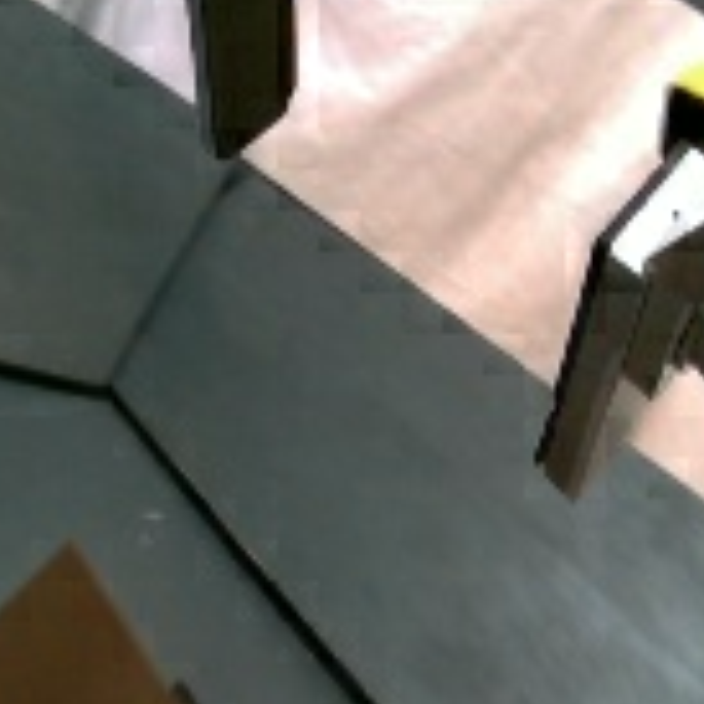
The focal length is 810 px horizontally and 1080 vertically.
> Which would the camera see as farther away: the point at (305, 177) or the point at (156, 480)? Tell me briefly.
It would be the point at (305, 177).
> what is distance of the point at (131, 542) to the camera
Give it in meters. Tell me briefly.
0.417 m, roughly.
> Which sits closer to the camera, the point at (542, 686) or the point at (634, 100), in this frame? Tell me briefly.
The point at (542, 686).
> Taking depth into account, what's the distance between the point at (131, 542) and the point at (398, 542)? Give it in meters. Tell me briefly.
Roughly 0.147 m in a straight line.
> How far back from the lens is the point at (100, 177)? Give it in meters. Tell me briefly.
It's roughly 0.581 m from the lens.
> Could you estimate how far the point at (398, 542) is from the camera? Give it in meters. Tell me briefly.
Roughly 0.454 m.
> How much distance lies between the point at (634, 100) and the point at (156, 480), point to point? Give it in meters. Tell me briefly.
Approximately 0.378 m.
